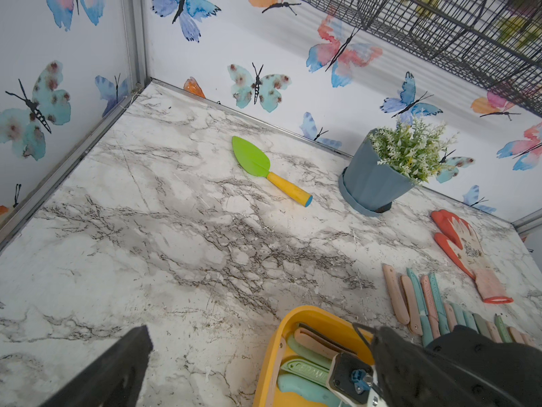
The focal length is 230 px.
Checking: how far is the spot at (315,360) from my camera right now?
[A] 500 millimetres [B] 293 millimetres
B

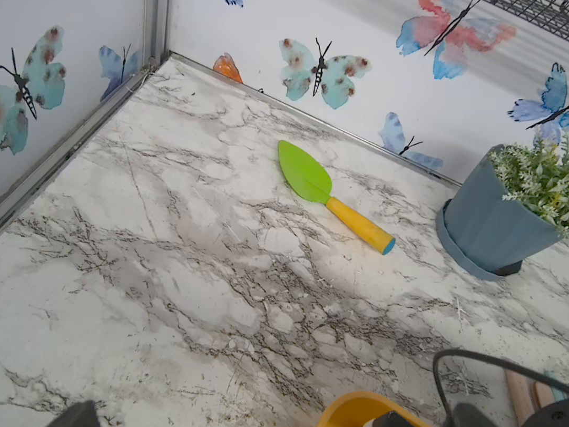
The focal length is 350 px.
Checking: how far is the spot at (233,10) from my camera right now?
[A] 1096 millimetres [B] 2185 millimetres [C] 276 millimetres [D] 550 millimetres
D

